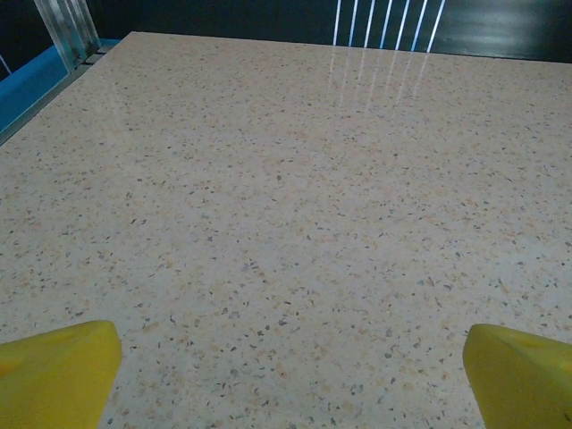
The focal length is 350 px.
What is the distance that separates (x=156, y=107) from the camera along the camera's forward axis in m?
0.314

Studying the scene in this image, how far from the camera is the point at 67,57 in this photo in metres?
0.428

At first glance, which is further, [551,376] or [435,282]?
[435,282]

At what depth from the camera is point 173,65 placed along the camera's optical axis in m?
0.372

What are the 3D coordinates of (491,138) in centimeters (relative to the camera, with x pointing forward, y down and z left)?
(29.1, -6.3, -17.3)

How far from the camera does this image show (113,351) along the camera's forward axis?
0.292 ft

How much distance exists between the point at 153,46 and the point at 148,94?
114mm

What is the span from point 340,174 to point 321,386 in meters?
0.147

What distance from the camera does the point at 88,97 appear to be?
0.324 metres

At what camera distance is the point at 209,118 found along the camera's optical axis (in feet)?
0.995

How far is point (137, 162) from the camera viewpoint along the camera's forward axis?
262 mm

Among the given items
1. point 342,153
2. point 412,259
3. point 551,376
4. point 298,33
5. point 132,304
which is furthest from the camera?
point 298,33

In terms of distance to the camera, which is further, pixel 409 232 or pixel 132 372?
pixel 409 232

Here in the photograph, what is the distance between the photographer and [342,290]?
191 mm

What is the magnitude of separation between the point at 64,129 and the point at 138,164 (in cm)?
8.8

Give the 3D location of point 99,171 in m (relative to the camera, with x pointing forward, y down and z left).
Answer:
(0.254, -0.031, 0.137)

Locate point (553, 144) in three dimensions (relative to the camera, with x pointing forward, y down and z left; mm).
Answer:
(288, -58, -224)

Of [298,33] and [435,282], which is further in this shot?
[298,33]

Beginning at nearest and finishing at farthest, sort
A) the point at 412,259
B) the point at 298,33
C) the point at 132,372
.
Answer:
the point at 132,372
the point at 412,259
the point at 298,33

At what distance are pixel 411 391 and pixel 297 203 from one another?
0.420 feet

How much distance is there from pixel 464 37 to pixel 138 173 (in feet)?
1.262

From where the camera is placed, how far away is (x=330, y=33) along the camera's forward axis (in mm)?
412
